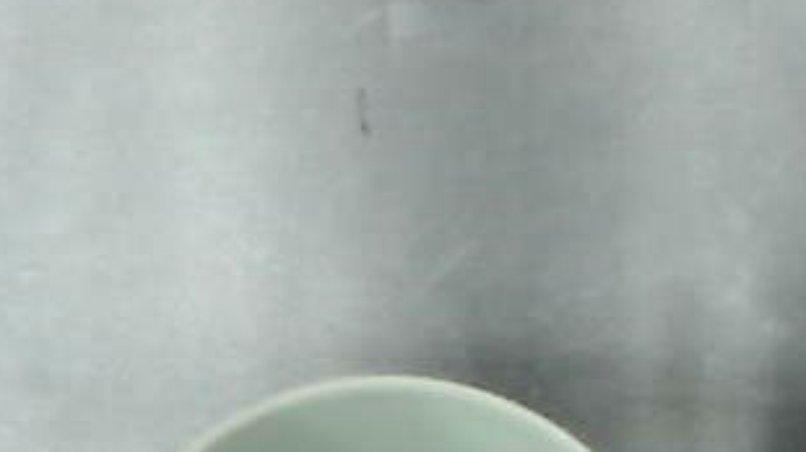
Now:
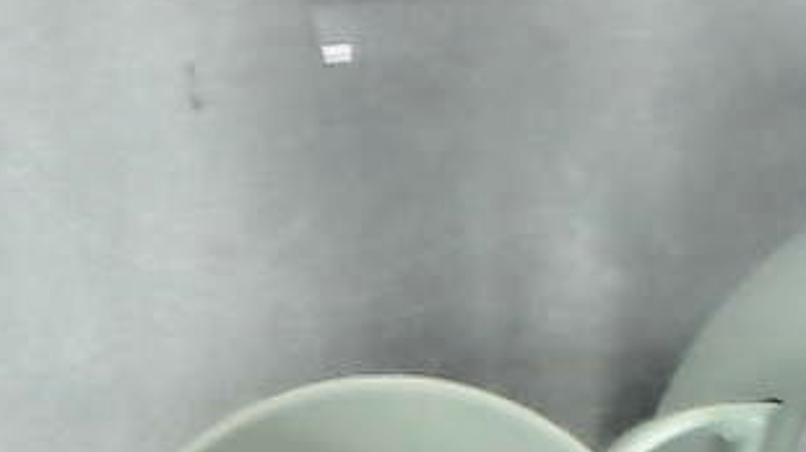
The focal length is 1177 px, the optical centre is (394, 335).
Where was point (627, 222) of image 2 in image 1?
[788, 271]
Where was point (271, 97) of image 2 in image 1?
[436, 127]
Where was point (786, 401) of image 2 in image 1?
out of view
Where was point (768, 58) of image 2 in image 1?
out of view
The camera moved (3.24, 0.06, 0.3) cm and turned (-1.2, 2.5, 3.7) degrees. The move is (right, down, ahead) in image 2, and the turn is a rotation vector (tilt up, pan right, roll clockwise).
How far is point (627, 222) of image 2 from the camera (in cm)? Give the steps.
Match in image 1: (788, 271)
Lens distortion: small
With the camera's turn undone = (788, 271) rotated by (1.2, -2.5, -3.7) degrees = (727, 224)
Parallax in x = 727 - 627 = 100 px
Pixels from centre = 727 - 394 = 333 px
Depth = (focal length * move right - pixels from centre * move ahead) / parallax = (1177 * 3.24 - 333 * 0.3) / 100 = (3813.48 - 99.9) / 100 = 3713.58 / 100 = 37.1 cm
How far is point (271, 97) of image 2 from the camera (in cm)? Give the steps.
Match in image 1: (436, 127)
Lens distortion: small
With the camera's turn undone = (436, 127) rotated by (1.2, -2.5, -3.7) degrees = (370, 101)
Parallax in x = 370 - 271 = 99 px
Pixels from centre = 370 - 394 = -24 px
Depth = (focal length * move right - pixels from centre * move ahead) / parallax = (1177 * 3.24 - (-24) * 0.3) / 99 = (3813.48 - (-7.2)) / 99 = 3820.68 / 99 = 38.6 cm
